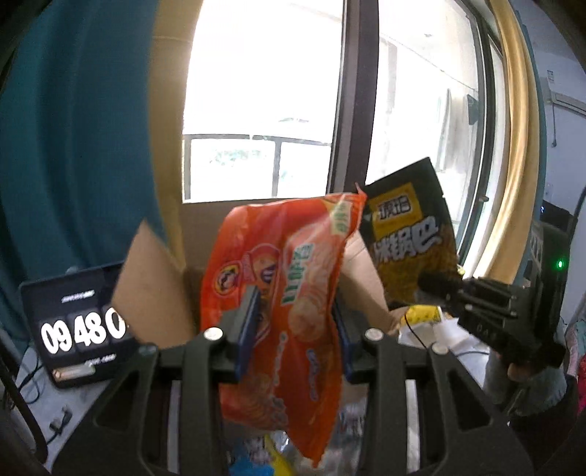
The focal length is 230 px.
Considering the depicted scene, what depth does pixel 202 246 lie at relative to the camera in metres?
0.359

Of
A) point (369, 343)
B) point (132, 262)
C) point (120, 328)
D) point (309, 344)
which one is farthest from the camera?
point (120, 328)

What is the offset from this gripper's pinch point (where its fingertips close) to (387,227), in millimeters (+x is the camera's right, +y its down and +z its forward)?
(98, -44, 83)

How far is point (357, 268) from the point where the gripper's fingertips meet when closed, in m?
0.283

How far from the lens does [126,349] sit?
244 mm

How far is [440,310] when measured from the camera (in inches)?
15.71

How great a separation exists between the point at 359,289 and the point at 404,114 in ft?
6.802

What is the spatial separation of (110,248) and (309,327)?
0.316 m

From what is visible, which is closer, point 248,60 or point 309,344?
point 309,344

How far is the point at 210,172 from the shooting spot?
1688mm

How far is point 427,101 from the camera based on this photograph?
1384 mm

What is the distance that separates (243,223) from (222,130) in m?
1.723

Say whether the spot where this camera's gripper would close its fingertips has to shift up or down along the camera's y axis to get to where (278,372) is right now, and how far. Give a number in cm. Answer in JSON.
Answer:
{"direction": "down", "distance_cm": 3.0}

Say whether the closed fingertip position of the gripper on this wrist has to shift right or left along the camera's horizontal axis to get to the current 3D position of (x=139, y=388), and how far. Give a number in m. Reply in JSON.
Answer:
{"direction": "left", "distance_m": 0.048}

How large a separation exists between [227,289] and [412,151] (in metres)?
2.369

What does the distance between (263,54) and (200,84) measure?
1.769ft

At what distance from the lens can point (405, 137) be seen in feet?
6.144

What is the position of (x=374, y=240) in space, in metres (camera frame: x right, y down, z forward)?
(0.089, 0.003, 0.228)

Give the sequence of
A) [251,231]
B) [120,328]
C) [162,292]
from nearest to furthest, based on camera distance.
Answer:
[251,231], [162,292], [120,328]

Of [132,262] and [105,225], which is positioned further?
[105,225]

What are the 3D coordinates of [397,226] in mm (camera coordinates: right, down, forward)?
(105, -11, 204)

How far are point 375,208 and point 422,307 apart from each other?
12.70 inches

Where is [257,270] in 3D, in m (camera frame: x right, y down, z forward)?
(-0.019, 0.018, 0.122)

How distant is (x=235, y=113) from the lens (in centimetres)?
152.6

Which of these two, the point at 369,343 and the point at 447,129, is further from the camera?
the point at 447,129

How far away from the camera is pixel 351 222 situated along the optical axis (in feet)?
0.352

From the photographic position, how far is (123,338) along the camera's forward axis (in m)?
0.245
